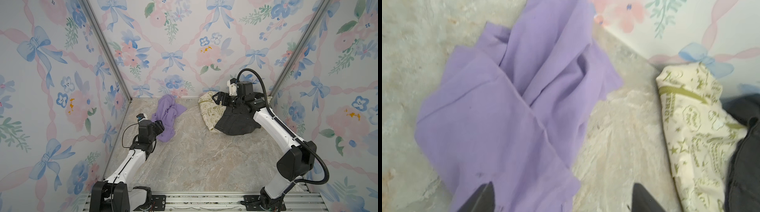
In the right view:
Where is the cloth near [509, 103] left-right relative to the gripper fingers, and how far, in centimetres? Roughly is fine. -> Around 5 centimetres left.
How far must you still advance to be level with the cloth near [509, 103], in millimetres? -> Around 119 millimetres to go.
